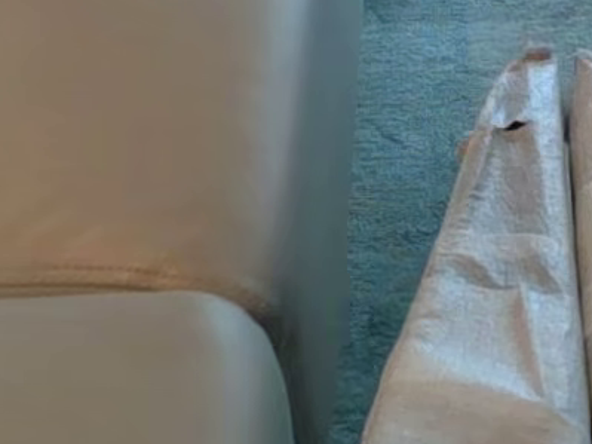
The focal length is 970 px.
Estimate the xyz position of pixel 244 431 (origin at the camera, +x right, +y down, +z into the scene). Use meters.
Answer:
(-0.018, 0.080, 0.388)

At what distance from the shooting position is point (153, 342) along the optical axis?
40.4 cm

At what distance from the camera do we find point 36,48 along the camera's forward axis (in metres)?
0.522

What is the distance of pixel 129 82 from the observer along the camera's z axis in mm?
503

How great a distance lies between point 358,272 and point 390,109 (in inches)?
9.32

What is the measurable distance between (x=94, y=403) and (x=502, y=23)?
36.09 inches

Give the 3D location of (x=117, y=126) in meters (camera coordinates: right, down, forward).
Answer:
(-0.084, -0.046, 0.484)

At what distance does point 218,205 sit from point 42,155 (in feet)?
0.292

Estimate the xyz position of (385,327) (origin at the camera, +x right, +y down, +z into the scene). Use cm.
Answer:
(8.3, 9.7, 89.7)

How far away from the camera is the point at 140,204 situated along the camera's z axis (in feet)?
1.489

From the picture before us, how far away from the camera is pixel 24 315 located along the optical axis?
41.9 cm

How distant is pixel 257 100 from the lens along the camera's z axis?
0.499 m

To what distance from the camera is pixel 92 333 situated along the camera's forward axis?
1.344 ft

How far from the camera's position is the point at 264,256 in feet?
1.465

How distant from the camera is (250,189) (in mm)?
464

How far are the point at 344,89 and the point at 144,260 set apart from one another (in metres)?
0.298
